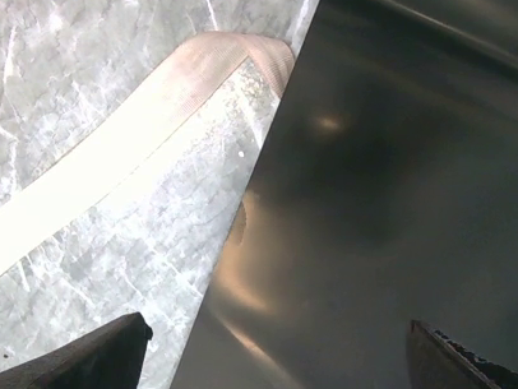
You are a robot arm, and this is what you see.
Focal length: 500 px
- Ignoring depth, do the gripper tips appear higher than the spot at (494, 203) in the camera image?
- No.
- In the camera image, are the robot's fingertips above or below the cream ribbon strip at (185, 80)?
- The robot's fingertips appear below the cream ribbon strip at (185, 80) in the camera image.
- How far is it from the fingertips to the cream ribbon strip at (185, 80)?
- It measures 14.0 cm.
